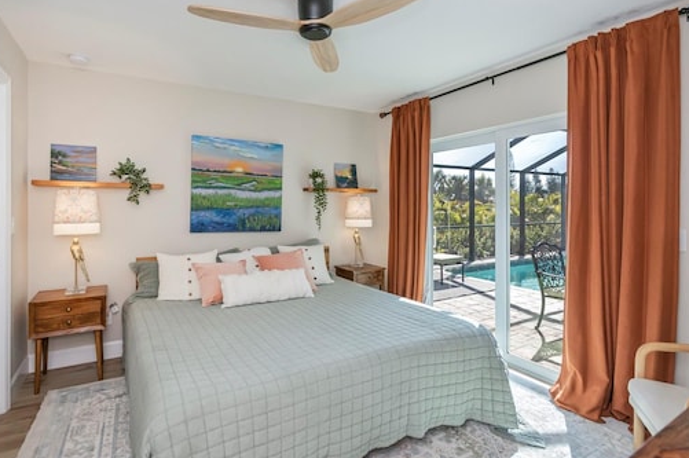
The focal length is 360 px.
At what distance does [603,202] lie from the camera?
2.51 meters

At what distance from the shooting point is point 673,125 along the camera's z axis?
2.22 meters

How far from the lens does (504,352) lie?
3363 mm

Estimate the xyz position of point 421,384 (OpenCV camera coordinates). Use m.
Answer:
(0.41, 0.85, 2.08)

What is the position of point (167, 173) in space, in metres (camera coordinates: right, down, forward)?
(-1.70, -0.53, 3.30)

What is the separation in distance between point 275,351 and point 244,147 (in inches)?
93.8

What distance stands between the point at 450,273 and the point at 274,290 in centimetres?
200

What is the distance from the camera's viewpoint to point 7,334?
2.28 meters

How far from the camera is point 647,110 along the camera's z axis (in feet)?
7.64

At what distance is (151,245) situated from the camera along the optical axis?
10.7 feet

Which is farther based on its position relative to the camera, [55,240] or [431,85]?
[431,85]

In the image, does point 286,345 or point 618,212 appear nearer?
point 286,345

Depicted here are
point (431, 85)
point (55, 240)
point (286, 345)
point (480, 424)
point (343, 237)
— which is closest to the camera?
point (286, 345)

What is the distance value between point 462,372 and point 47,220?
11.0ft

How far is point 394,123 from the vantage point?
4.14 metres

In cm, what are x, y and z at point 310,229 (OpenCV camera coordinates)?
(-41, -1, 415)

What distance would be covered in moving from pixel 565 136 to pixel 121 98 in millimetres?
3691

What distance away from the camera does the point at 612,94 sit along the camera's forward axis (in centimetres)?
240

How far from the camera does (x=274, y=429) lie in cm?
159

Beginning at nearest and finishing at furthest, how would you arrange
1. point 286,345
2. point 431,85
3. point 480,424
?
1. point 286,345
2. point 480,424
3. point 431,85

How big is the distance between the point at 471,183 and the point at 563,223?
3.10 feet

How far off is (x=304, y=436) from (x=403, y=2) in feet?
6.68

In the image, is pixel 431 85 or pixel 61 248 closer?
pixel 61 248
